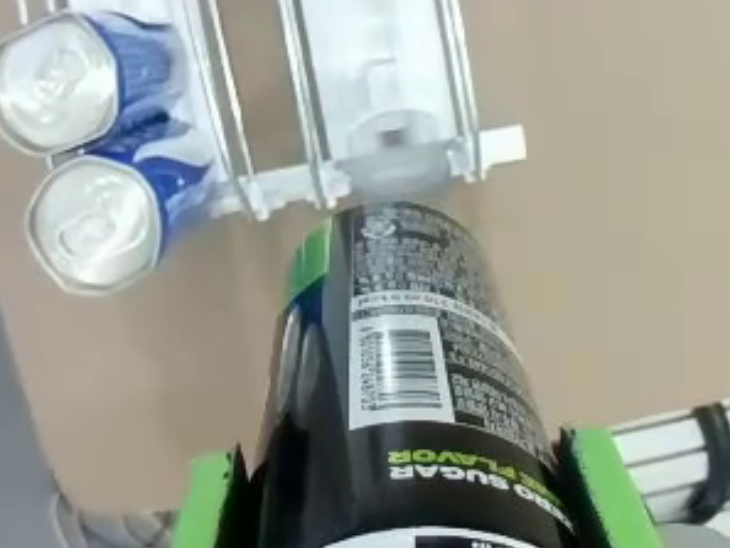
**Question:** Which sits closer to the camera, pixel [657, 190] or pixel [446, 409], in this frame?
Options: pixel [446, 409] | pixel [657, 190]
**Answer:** pixel [446, 409]

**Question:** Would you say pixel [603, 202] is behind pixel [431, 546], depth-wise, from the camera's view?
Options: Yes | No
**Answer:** Yes

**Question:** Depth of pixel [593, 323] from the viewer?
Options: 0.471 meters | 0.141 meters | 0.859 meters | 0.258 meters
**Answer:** 0.471 meters

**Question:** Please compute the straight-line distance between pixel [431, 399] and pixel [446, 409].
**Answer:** 0.003 meters

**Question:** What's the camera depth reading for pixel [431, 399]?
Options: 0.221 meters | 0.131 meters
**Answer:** 0.131 meters

